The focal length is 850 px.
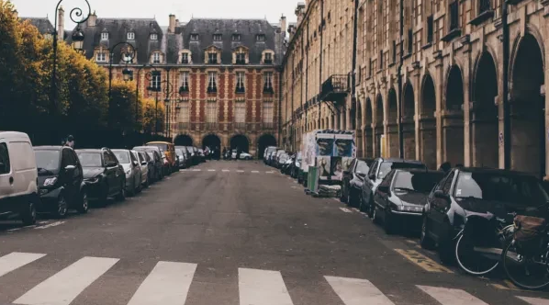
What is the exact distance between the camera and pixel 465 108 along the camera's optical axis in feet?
86.5

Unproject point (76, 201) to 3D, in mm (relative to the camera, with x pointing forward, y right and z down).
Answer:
(19563, -4606, 1149)

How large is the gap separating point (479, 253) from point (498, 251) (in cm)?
24

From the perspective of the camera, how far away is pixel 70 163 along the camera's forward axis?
773 inches

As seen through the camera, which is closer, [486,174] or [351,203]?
[486,174]

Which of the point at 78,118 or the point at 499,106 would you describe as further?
the point at 78,118

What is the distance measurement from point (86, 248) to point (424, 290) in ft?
17.2

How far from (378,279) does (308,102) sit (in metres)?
61.9

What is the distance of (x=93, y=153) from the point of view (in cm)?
2329

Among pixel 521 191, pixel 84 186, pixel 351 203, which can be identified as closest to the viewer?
pixel 521 191

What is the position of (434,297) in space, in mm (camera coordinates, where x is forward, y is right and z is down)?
(9312, 1693, 1538)

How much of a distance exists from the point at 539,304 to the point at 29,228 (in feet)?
32.3

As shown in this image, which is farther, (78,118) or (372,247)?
(78,118)

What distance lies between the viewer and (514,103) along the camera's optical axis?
22013mm

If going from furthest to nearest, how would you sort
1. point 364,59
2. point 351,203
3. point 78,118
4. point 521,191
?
point 78,118 > point 364,59 > point 351,203 > point 521,191

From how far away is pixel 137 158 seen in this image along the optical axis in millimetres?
29365

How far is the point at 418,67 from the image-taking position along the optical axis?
3224 cm

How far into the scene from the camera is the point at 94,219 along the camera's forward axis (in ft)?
60.2

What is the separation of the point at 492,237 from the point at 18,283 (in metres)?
6.14

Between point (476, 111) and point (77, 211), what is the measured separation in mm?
12245

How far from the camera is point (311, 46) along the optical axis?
72617mm

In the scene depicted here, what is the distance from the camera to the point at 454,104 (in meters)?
28.7

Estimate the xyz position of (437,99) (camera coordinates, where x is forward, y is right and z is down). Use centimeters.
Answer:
(2941, 546, -178)
